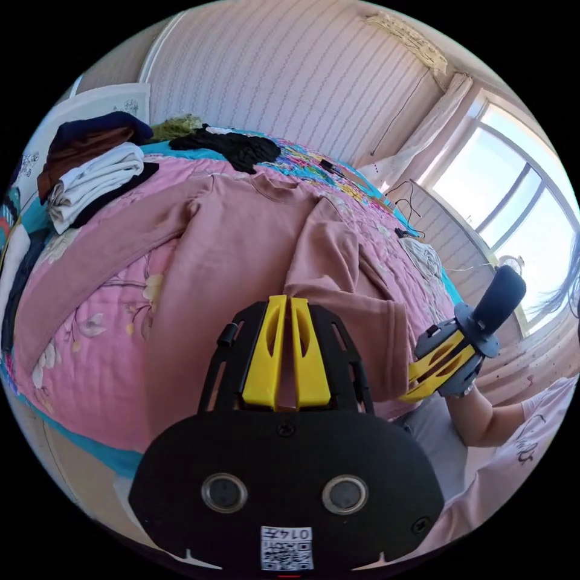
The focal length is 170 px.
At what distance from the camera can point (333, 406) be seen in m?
0.060

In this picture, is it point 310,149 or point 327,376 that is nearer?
point 327,376

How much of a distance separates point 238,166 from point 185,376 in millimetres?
686

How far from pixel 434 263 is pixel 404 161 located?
5.227 ft

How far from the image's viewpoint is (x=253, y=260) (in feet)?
0.949

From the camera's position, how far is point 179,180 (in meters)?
0.352

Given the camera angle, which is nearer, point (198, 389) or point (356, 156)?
point (198, 389)

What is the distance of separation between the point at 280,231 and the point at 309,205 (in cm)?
18.9

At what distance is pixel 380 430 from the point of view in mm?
43

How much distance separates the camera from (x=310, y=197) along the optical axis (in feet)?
1.628

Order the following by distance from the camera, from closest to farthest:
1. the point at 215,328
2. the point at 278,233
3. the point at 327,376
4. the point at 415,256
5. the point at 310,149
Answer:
1. the point at 327,376
2. the point at 215,328
3. the point at 278,233
4. the point at 415,256
5. the point at 310,149

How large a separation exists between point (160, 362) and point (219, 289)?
0.128 metres

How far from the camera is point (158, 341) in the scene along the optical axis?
6.61 inches

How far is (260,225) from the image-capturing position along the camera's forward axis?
356 mm

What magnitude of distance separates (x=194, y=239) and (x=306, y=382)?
0.276 m

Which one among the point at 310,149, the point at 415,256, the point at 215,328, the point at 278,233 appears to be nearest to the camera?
the point at 215,328

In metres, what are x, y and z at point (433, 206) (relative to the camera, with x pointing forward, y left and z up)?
(1.269, -1.489, 0.948)

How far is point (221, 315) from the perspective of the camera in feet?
0.713

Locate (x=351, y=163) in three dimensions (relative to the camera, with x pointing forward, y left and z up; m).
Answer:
(1.564, -0.694, 1.564)

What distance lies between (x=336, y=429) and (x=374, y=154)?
7.827 ft

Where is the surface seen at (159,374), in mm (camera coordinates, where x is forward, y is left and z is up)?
(152, 156, -92)

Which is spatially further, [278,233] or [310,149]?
[310,149]

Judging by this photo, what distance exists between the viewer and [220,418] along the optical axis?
4.7 centimetres
